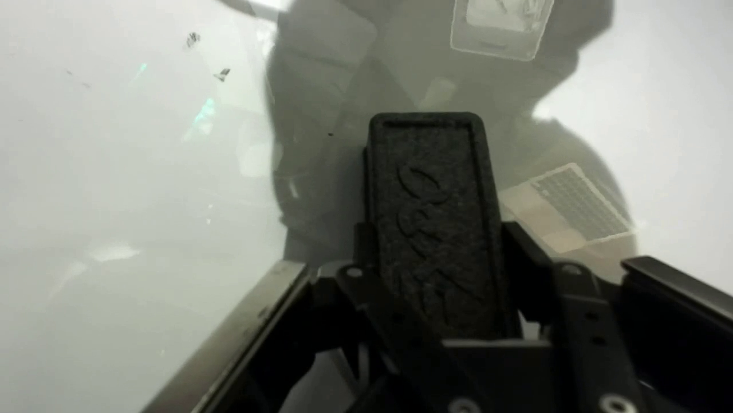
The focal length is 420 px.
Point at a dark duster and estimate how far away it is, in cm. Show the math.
Location: (429, 189)
Edge pixels: (376, 237), (499, 216)
Size in pixels = √((499 − 376)² + (237 − 216)²) = 125 px
Real size ≈ 4.6 cm
Distance from the camera = focal length × real size ÷ size in pixels = 420 × 4.6 ÷ 125 = 15.5 cm
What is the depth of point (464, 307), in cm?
14.0
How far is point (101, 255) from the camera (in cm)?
16.5
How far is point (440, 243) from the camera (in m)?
0.15
